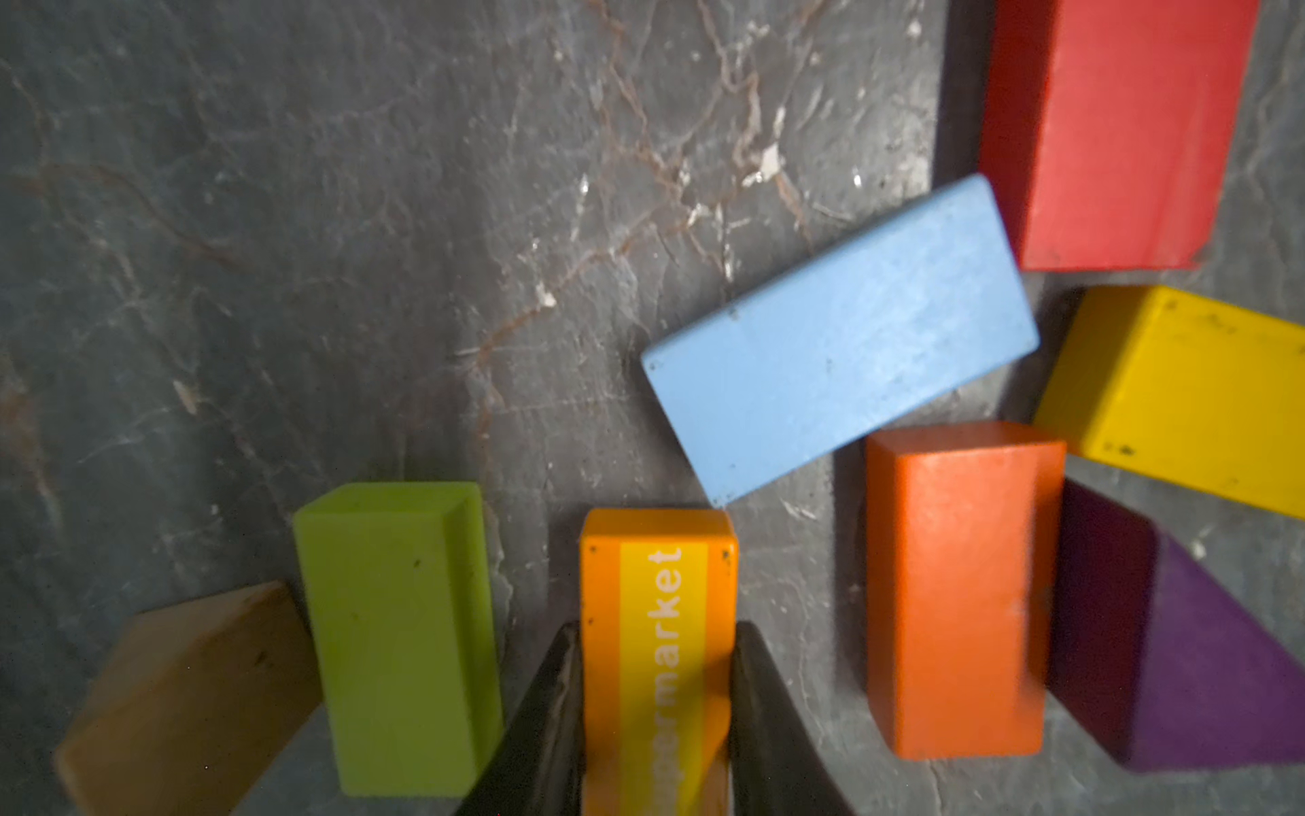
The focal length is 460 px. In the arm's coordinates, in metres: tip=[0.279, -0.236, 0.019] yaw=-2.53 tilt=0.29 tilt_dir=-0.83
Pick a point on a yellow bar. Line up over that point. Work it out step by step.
Yellow bar: pixel (1176, 389)
Going straight down, the gripper lands at: (658, 653)
Offset right in the picture: about 0.086 m
Offset up in the picture: about 0.053 m
Picture right, in the arm's axes = (cos(yaw), sin(yaw)) = (cos(-2.53), sin(-2.53)) = (-0.819, -0.574)
Picture up, in the arm's axes = (-sin(yaw), cos(yaw)) = (0.574, -0.819)
Move = offset right * picture right + offset up * picture up = 0.086 * (-0.819, -0.574) + 0.053 * (0.574, -0.819) = (-0.040, -0.093) m
Goal = tip + move = (0.279, -0.236) + (-0.040, -0.093) = (0.239, -0.329) m
Length of the move = sqrt((-0.040)^2 + (-0.093)^2) = 0.101 m
Lined up before moving (within 0.02 m)? 0.101 >= 0.02, so no
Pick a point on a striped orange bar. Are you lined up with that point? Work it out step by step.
Striped orange bar: pixel (659, 576)
Going straight down, the gripper lands at: (658, 653)
Offset right in the picture: about 0.001 m
Offset up in the picture: about 0.022 m
Picture right, in the arm's axes = (cos(yaw), sin(yaw)) = (cos(-2.53), sin(-2.53)) = (-0.819, -0.574)
Picture up, in the arm's axes = (-sin(yaw), cos(yaw)) = (0.574, -0.819)
Move = offset right * picture right + offset up * picture up = 0.001 * (-0.819, -0.574) + 0.022 * (0.574, -0.819) = (0.012, -0.019) m
Goal = tip + move = (0.279, -0.236) + (0.012, -0.019) = (0.291, -0.255) m
Length of the move = sqrt(0.012^2 + (-0.019)^2) = 0.022 m
Lined up (within 0.02 m)? 0.022 >= 0.02, so no
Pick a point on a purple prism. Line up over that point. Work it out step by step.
Purple prism: pixel (1171, 675)
Going straight down, the gripper lands at: (658, 653)
Offset right in the picture: about 0.081 m
Offset up in the picture: about 0.013 m (measured in the arm's xy plane; from this camera angle, the point appears below the landing spot)
Picture right, in the arm's axes = (cos(yaw), sin(yaw)) = (cos(-2.53), sin(-2.53)) = (-0.819, -0.574)
Picture up, in the arm's axes = (-sin(yaw), cos(yaw)) = (0.574, -0.819)
Move = offset right * picture right + offset up * picture up = 0.081 * (-0.819, -0.574) + 0.013 * (0.574, -0.819) = (-0.059, -0.057) m
Goal = tip + move = (0.279, -0.236) + (-0.059, -0.057) = (0.220, -0.293) m
Length of the move = sqrt((-0.059)^2 + (-0.057)^2) = 0.082 m
Lined up before moving (within 0.02 m)? 0.082 >= 0.02, so no
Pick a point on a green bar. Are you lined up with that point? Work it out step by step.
Green bar: pixel (387, 539)
Going straight down, the gripper lands at: (658, 653)
Offset right in the picture: about -0.051 m
Offset up in the picture: about 0.027 m
Picture right, in the arm's axes = (cos(yaw), sin(yaw)) = (cos(-2.53), sin(-2.53)) = (-0.819, -0.574)
Picture up, in the arm's axes = (-sin(yaw), cos(yaw)) = (0.574, -0.819)
Move = offset right * picture right + offset up * picture up = -0.051 * (-0.819, -0.574) + 0.027 * (0.574, -0.819) = (0.057, 0.007) m
Goal = tip + move = (0.279, -0.236) + (0.057, 0.007) = (0.336, -0.229) m
Length of the move = sqrt(0.057^2 + 0.007^2) = 0.057 m
Lined up (within 0.02 m)? 0.057 >= 0.02, so no
